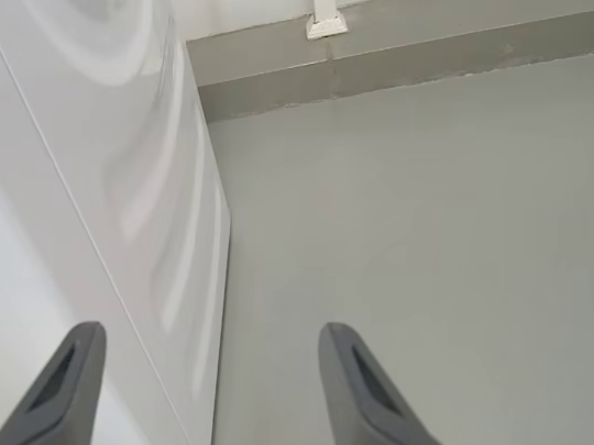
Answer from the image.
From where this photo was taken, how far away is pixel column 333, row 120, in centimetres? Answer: 92.4 centimetres
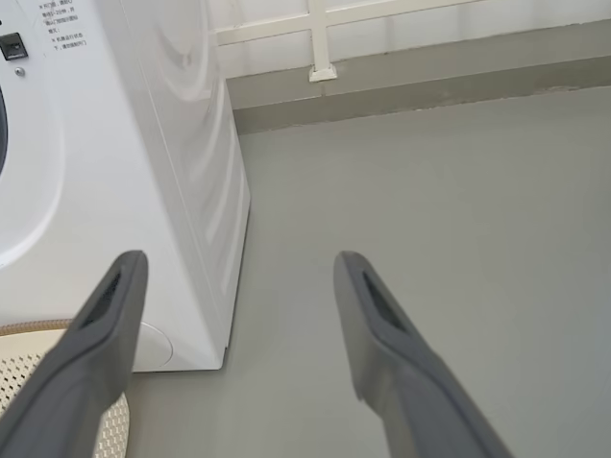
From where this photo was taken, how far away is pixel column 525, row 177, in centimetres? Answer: 88.7 centimetres
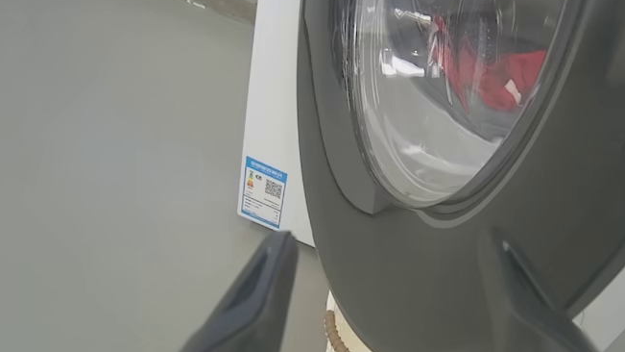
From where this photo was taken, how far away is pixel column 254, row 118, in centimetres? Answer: 64.8 centimetres
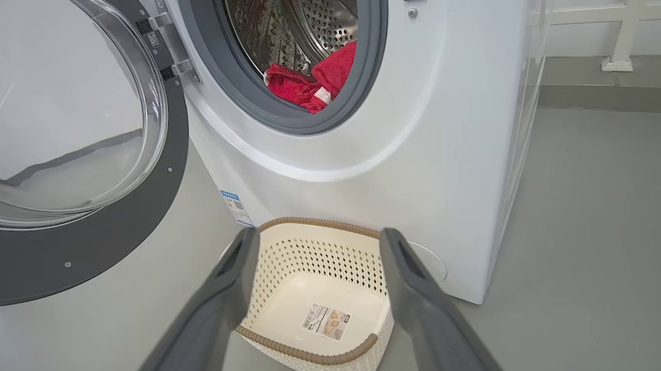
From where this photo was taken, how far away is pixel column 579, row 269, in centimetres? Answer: 51.7 centimetres
